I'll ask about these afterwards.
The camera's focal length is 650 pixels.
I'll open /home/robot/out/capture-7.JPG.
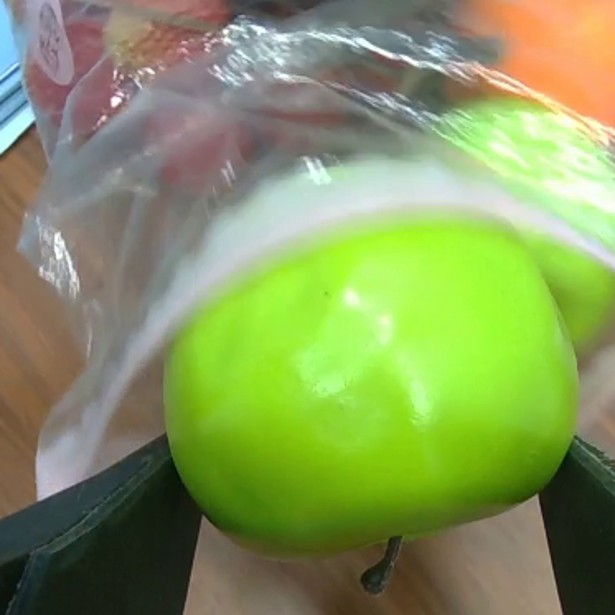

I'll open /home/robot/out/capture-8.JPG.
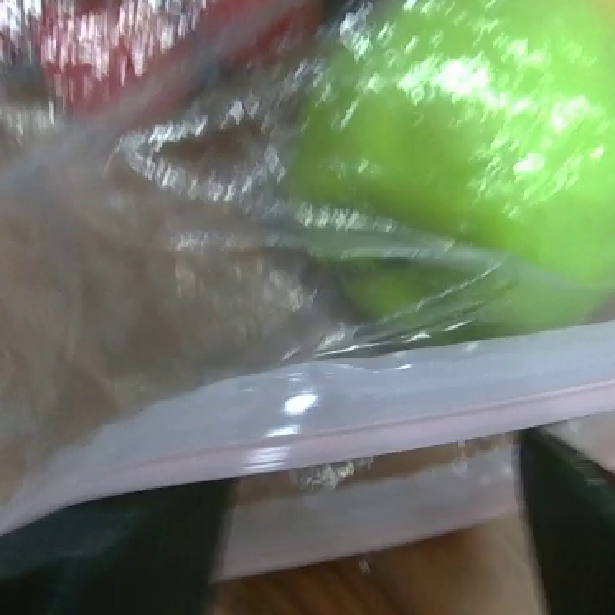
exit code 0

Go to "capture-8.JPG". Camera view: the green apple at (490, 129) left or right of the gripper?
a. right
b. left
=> a
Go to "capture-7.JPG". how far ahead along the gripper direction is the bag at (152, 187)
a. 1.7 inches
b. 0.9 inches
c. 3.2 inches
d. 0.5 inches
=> a
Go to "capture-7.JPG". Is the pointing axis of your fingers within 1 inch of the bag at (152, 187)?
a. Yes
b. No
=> b
